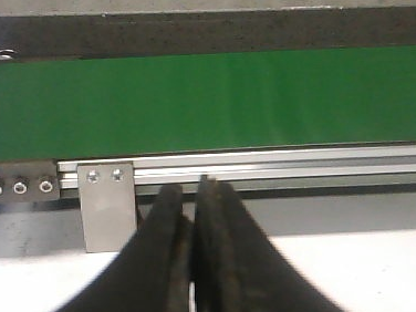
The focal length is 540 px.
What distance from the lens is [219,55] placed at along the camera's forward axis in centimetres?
45.4

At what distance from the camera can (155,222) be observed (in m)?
0.103

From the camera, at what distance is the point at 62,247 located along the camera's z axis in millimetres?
365

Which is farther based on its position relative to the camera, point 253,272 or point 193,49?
point 193,49

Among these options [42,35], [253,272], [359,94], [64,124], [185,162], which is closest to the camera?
[253,272]

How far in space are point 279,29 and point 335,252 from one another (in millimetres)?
226

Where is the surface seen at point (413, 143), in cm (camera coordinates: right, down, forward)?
(12.9, -0.8, 34.6)

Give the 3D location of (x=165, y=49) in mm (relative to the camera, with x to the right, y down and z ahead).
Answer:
(-40, -100, 501)

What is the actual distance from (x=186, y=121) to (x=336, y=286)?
13.9cm

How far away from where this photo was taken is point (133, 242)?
9.4cm

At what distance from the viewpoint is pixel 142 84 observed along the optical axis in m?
0.409

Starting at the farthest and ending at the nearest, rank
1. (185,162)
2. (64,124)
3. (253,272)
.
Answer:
(64,124) > (185,162) > (253,272)

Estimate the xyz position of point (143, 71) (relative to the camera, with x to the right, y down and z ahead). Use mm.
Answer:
(-52, -68, 429)

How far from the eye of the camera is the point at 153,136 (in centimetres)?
34.8

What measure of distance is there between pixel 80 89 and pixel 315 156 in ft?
0.599

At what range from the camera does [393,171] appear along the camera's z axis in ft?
1.165

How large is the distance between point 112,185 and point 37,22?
0.720ft

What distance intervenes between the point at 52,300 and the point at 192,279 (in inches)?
9.69

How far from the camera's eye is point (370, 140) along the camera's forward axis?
0.344 metres

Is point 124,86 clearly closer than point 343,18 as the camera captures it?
Yes

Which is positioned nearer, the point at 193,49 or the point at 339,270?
the point at 339,270

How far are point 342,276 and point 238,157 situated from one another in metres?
0.099

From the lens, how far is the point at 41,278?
13.53 inches
